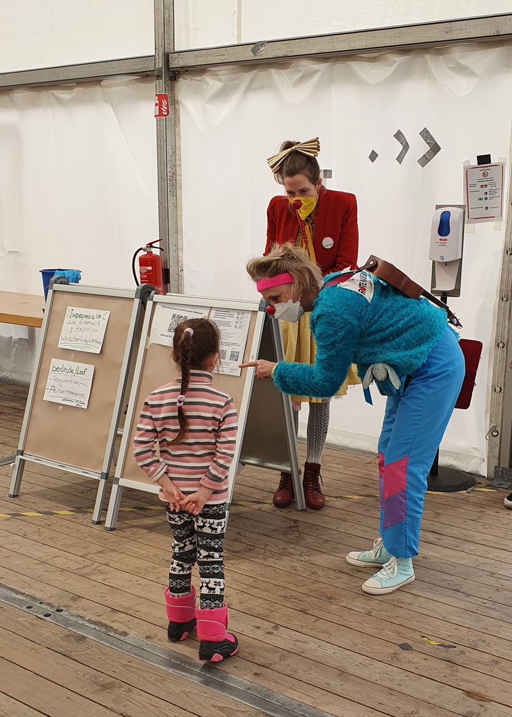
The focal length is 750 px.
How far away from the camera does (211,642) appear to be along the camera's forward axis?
2371 mm

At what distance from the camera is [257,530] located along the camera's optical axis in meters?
3.46

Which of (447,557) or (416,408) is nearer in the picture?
(416,408)

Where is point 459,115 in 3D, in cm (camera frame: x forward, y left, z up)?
(392, -106, 126)

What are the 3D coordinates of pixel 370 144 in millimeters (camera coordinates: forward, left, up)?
(4230, -643, 1198)

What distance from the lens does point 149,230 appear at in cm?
522

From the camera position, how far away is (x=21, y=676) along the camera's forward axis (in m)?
2.30

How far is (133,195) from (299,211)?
7.07 ft

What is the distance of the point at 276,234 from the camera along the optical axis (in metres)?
3.61

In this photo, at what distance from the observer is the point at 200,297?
11.1 feet

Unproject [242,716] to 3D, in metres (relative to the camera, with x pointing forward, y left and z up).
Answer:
(2.12, 0.04, -1.01)

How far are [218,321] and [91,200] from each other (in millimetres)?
2582

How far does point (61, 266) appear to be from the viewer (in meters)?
5.77

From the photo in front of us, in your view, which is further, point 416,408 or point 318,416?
point 318,416

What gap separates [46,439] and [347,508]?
5.01ft

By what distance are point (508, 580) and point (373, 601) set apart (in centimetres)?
59

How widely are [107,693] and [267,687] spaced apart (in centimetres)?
47

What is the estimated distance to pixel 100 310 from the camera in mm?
3670

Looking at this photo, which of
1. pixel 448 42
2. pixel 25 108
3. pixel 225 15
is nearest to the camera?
pixel 448 42

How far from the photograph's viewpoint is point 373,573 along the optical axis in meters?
3.03

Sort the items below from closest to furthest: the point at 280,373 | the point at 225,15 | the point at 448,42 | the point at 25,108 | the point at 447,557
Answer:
the point at 280,373 < the point at 447,557 < the point at 448,42 < the point at 225,15 < the point at 25,108

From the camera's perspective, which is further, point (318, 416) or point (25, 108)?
point (25, 108)

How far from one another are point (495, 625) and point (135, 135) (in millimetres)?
3895
